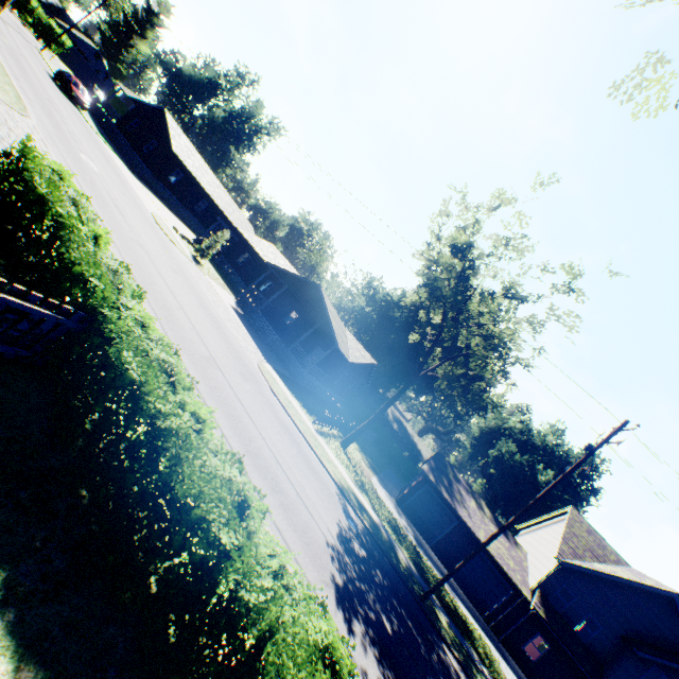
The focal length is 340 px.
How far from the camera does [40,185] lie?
7012 millimetres

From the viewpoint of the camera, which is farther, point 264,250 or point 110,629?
point 264,250

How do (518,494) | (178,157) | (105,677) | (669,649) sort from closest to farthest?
(105,677), (669,649), (178,157), (518,494)

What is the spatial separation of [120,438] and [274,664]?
339 cm

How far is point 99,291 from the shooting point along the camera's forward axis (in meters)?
5.79

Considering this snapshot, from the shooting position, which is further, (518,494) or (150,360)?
(518,494)

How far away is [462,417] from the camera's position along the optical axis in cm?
5756

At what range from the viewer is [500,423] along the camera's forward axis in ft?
203

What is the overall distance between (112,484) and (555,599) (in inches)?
1643

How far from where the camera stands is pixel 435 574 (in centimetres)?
2083

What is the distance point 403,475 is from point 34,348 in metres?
49.1

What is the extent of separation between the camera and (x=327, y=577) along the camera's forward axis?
9.23 meters

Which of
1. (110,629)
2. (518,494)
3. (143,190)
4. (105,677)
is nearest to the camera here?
(105,677)

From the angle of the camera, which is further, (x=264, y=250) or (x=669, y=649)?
(x=264, y=250)

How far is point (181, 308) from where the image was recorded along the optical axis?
15.2m

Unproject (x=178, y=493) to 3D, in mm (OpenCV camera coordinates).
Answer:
(-2003, 1924, 4230)

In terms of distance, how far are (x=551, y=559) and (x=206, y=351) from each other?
29.0m

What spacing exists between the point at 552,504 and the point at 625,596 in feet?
109

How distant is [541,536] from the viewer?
29.7 metres

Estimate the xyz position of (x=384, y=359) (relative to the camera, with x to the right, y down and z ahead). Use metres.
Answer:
(6.30, 2.74, 47.44)

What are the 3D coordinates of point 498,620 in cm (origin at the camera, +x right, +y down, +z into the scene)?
(1121, 1984, 2400)

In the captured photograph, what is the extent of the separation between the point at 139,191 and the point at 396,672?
3355 centimetres

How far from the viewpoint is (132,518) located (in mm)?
4582
